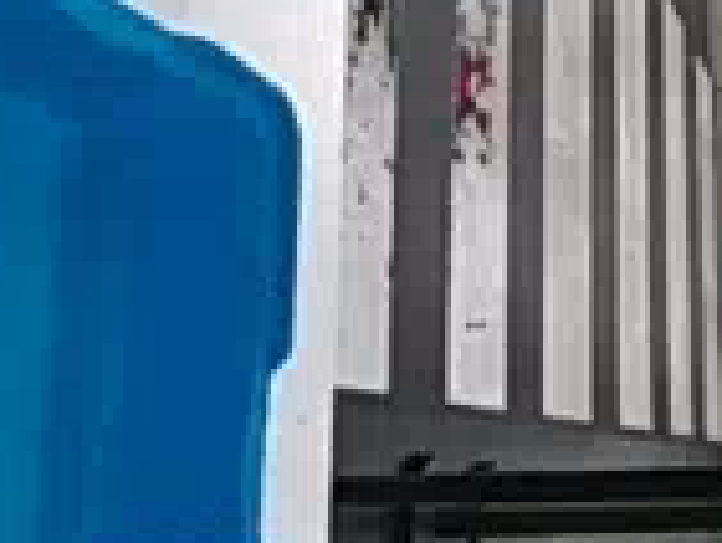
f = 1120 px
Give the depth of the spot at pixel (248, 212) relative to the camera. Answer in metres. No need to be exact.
The depth is 0.52 metres.

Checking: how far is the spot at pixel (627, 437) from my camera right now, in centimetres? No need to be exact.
Its depth is about 416 centimetres.

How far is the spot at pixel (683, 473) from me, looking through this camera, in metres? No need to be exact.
Looks like 1.57 metres.

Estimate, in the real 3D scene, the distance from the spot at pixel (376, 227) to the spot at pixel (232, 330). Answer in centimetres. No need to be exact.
It's about 197 centimetres.

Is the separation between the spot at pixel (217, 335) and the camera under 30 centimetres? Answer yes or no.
No.

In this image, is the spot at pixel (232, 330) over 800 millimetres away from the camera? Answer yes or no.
No.

